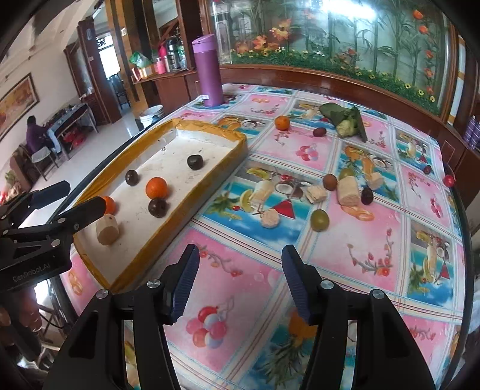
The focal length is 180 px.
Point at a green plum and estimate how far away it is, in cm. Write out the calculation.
Position in the image: (319, 219)
Edge pixels: (319, 208), (319, 232)
Size in pixels = 232 − 208 = 24 px
Physical size ≈ 2.7 cm
Distance = focal length × physical size / size in pixels = 180 × 2.7 / 24 = 20.3 cm
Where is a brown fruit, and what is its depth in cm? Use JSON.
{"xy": [330, 182], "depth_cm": 23.2}
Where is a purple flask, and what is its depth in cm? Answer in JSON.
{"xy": [209, 70], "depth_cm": 40.8}
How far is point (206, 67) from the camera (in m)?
0.400
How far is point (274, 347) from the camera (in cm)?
12.9
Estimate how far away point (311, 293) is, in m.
0.071
